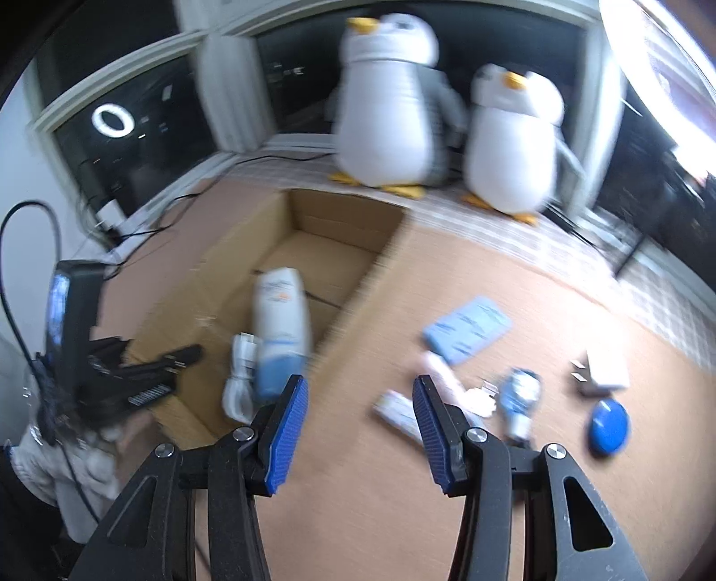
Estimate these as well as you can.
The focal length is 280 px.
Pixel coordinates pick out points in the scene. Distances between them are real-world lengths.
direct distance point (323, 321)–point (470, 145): 0.288 m
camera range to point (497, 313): 0.233 m
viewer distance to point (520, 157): 0.246 m
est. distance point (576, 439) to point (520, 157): 0.298 m
